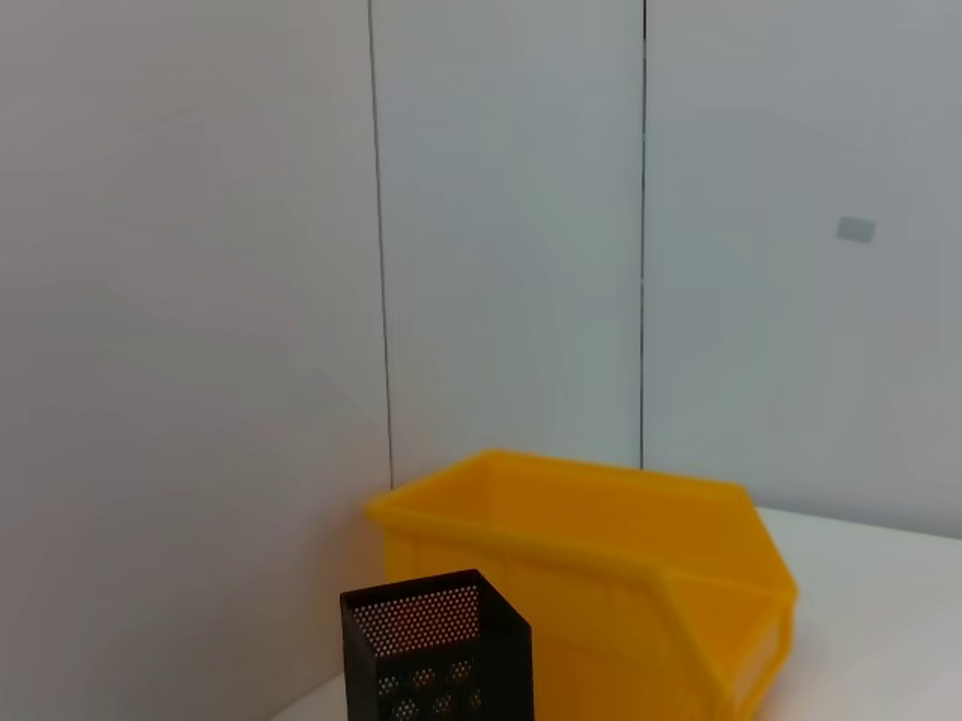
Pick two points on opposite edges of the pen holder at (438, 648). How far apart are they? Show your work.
Real size ≈ 8.7 cm
Edges: (343, 645), (531, 645)
Size in pixels = 531 - 343 = 188 px
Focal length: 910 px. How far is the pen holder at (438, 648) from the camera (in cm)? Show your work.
Distance = focal length × real size / size in pixels = 910 × 8.7 / 188 = 42.1 cm
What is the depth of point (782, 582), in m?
0.544
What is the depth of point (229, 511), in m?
0.499
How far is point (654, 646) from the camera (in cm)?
45.7
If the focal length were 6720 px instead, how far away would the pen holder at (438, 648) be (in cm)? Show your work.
Distance = focal length × real size / size in pixels = 6720 × 8.7 / 188 = 311.0 cm
